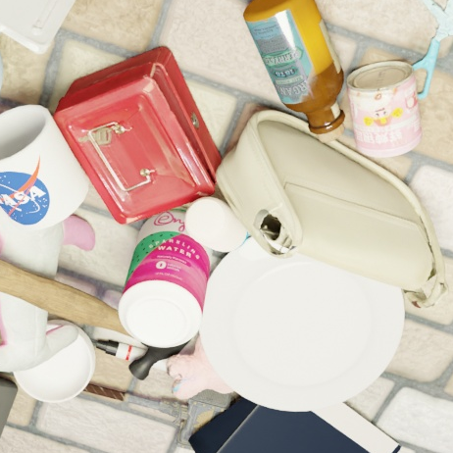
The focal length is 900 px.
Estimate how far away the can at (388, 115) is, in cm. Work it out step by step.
Opposite edges: (385, 60), (384, 158)
Actual size ~ 9.8 cm
Size in pixels = sqrt((385 - 384)**2 + (158 - 60)**2) = 98 px
Depth = focal length * actual size / size in pixels = 900 * 9.8 / 98 = 90.0 cm
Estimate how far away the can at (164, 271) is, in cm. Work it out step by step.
Opposite edges: (184, 212), (144, 346)
Actual size ~ 15.3 cm
Size in pixels = sqrt((184 - 144)**2 + (346 - 212)**2) = 140 px
Depth = focal length * actual size / size in pixels = 900 * 15.3 / 140 = 98.4 cm
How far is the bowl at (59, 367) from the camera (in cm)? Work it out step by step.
Opposite edges: (83, 330), (34, 399)
Actual size ~ 10.8 cm
Size in pixels = sqrt((83 - 34)**2 + (399 - 330)**2) = 85 px
Depth = focal length * actual size / size in pixels = 900 * 10.8 / 85 = 114.4 cm
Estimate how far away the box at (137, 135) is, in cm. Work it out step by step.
Opposite edges: (105, 68), (170, 209)
Actual size ~ 16.4 cm
Size in pixels = sqrt((170 - 105)**2 + (209 - 68)**2) = 155 px
Depth = focal length * actual size / size in pixels = 900 * 16.4 / 155 = 95.2 cm
